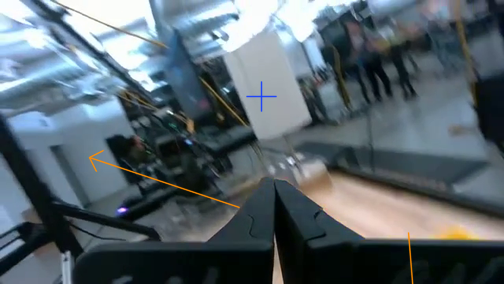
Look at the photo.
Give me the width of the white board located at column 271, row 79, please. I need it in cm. 14.4
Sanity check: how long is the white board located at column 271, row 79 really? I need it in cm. 24.1
